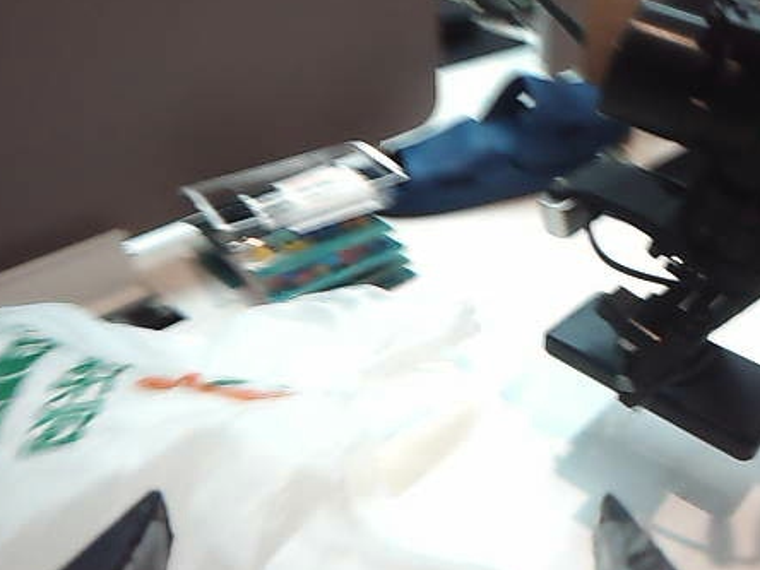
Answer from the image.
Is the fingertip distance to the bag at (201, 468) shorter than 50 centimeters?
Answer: Yes
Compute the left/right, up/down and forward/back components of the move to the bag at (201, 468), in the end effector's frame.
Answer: Left by 8.4 centimeters; down by 13.9 centimeters; forward by 13.7 centimeters
